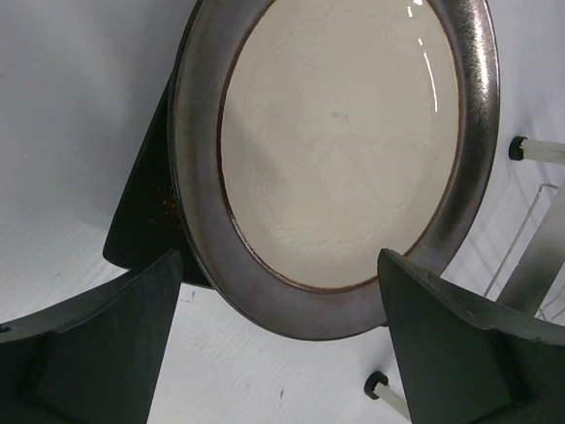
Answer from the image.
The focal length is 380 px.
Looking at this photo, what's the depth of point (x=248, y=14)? 15.4 cm
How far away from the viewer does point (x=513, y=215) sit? 39.2 cm
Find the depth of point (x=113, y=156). 17.3 cm
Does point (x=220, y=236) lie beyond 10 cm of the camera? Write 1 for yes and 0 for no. 1
